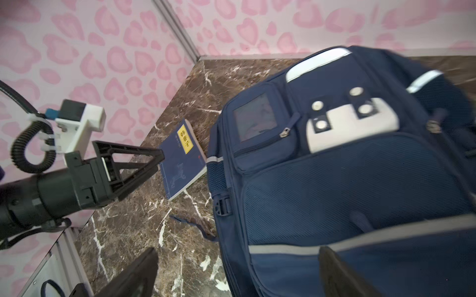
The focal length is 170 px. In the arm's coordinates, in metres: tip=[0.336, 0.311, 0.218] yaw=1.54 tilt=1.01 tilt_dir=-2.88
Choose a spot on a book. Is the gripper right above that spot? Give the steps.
Book: pixel (184, 164)
Going straight down, the gripper lands at: (283, 242)
Offset right in the picture: about -0.238 m
Offset up in the picture: about 0.167 m
Picture right, in the arm's axes = (cos(yaw), sin(yaw)) = (cos(1.54), sin(1.54)) = (0.031, 1.000)
Picture up, in the arm's axes = (-sin(yaw), cos(yaw)) = (-1.000, 0.031)
Move = offset right * picture right + offset up * picture up = -0.238 * (0.031, 1.000) + 0.167 * (-1.000, 0.031) = (-0.174, -0.233) m
New position = tip + move = (0.336, 0.311) + (-0.174, -0.233) = (0.162, 0.078) m
Length of the move = sqrt((-0.174)^2 + (-0.233)^2) = 0.291 m
Lined up (within 0.02 m)? 0.291 >= 0.02, so no
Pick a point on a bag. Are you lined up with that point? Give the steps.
Bag: pixel (341, 162)
Going straight down, the gripper lands at: (283, 242)
Offset right in the picture: about 0.087 m
Offset up in the picture: about 0.088 m
Picture right, in the arm's axes = (cos(yaw), sin(yaw)) = (cos(1.54), sin(1.54)) = (0.031, 1.000)
Picture up, in the arm's axes = (-sin(yaw), cos(yaw)) = (-1.000, 0.031)
Move = offset right * picture right + offset up * picture up = 0.087 * (0.031, 1.000) + 0.088 * (-1.000, 0.031) = (-0.085, 0.090) m
New position = tip + move = (0.336, 0.311) + (-0.085, 0.090) = (0.251, 0.401) m
Length of the move = sqrt((-0.085)^2 + 0.090^2) = 0.124 m
Lined up (within 0.02 m)? 0.124 >= 0.02, so no
